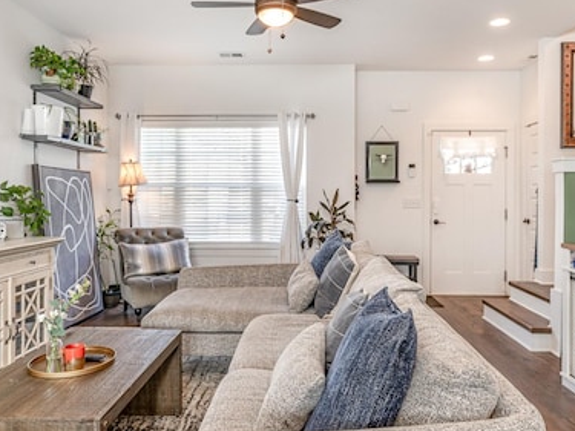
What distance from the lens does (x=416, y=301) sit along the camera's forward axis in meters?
1.95

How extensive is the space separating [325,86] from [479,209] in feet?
7.69

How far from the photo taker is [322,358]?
1655 millimetres

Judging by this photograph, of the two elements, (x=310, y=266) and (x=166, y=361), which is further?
(x=310, y=266)

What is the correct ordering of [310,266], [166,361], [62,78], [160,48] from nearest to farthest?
[166,361] → [310,266] → [62,78] → [160,48]

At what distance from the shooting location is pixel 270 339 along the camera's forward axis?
2544 mm

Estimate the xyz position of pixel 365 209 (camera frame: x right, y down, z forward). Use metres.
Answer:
(0.95, -0.08, 5.56)

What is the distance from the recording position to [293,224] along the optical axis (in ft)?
17.4

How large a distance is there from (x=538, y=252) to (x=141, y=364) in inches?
158

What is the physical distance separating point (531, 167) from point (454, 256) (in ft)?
4.43

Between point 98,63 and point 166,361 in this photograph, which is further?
point 98,63

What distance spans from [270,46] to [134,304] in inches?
110

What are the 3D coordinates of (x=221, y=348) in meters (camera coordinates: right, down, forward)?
(-0.43, 0.88, 3.20)

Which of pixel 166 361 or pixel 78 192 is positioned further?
pixel 78 192

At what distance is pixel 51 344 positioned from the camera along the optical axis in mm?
2136

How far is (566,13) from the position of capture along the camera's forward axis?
3.60m

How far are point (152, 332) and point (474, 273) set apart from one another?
4.13 metres

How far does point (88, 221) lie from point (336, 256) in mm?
2918

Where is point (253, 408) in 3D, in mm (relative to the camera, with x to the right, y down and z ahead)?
(-117, 695, 1749)

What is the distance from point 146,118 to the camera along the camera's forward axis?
5.43 m

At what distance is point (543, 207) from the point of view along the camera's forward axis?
4494mm

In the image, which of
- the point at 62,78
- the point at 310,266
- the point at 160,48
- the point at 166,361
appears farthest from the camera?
the point at 160,48

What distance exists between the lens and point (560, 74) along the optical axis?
4.21m
